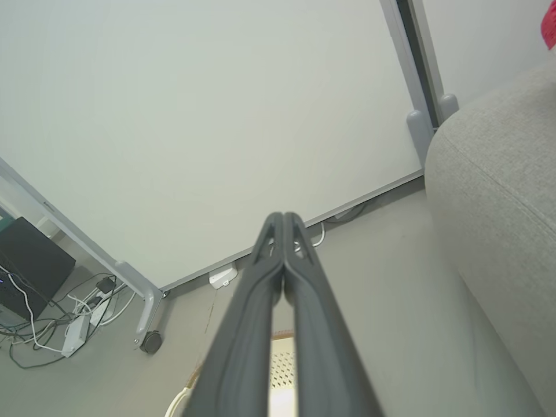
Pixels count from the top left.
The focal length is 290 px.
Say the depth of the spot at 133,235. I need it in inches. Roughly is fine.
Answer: 34 inches.
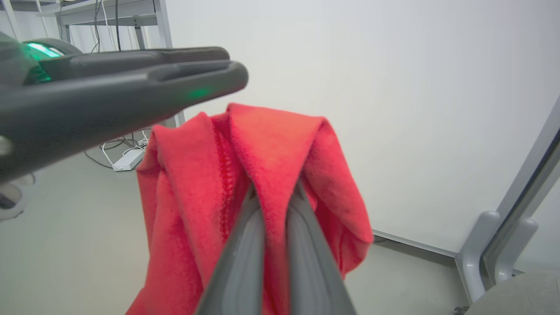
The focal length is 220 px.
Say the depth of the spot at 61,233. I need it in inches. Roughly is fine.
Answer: 28 inches.
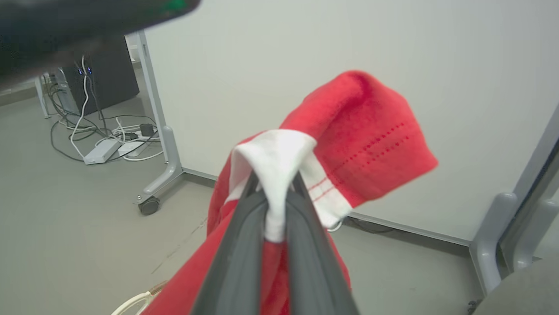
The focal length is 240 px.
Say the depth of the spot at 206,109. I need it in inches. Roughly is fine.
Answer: 28 inches.
